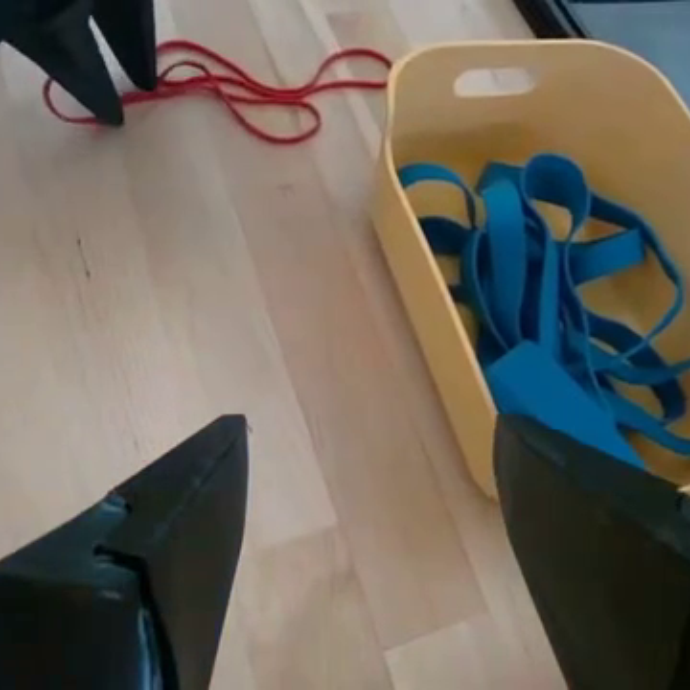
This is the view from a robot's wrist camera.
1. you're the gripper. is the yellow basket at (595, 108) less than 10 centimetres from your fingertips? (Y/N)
N
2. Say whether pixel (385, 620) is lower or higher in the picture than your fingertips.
lower
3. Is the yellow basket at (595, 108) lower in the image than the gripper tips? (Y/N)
N
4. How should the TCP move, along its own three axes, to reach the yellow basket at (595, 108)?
right by 13.2 centimetres / up by 5.6 centimetres / forward by 23.1 centimetres
